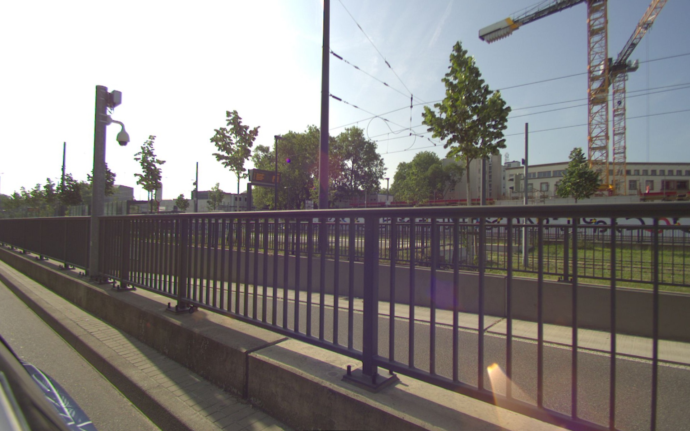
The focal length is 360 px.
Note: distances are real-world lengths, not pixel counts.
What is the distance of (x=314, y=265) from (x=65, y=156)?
42.1 metres

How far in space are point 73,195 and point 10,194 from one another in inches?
1592

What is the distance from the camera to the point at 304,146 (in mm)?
63683

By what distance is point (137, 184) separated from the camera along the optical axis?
73.6 ft

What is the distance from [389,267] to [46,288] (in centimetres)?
698

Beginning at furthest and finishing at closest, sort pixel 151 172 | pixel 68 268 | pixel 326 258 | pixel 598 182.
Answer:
pixel 151 172 → pixel 598 182 → pixel 326 258 → pixel 68 268

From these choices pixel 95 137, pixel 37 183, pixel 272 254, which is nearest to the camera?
pixel 95 137

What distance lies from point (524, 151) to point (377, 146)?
206ft

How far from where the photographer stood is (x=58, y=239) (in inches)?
293

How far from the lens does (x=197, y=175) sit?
50.7 metres

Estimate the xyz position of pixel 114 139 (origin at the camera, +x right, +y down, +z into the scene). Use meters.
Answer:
(-3.74, -1.20, 5.94)

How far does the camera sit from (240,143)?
1558cm

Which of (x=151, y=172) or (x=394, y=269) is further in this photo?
(x=151, y=172)

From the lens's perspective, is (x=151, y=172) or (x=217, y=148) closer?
(x=217, y=148)

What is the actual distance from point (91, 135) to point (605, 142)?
148 ft

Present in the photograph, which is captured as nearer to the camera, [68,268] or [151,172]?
[68,268]

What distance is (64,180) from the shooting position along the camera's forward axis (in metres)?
35.3

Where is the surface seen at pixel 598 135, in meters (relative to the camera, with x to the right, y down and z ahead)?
(27.37, -8.06, 37.92)

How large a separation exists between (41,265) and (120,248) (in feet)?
14.6

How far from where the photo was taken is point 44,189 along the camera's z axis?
41831mm

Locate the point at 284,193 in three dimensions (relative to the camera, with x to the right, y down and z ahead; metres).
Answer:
(-9.14, -3.30, 59.07)

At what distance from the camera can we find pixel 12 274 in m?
8.82

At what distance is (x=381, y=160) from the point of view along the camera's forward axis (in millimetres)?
75159
